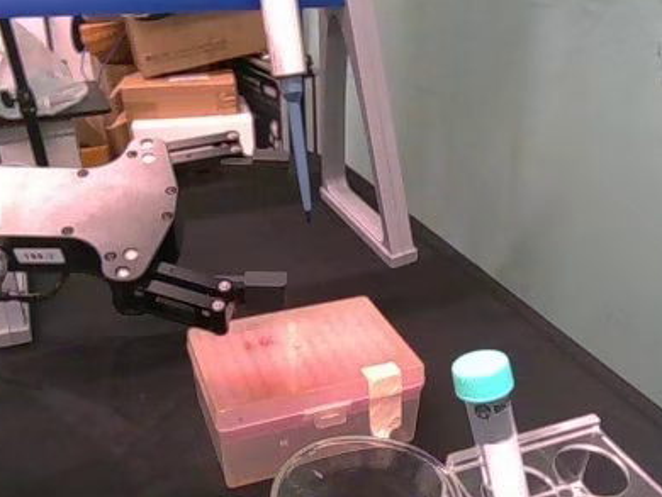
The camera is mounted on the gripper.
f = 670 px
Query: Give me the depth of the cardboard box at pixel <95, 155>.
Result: roughly 179.3 centimetres
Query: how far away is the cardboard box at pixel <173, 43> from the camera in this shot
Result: roughly 172.6 centimetres
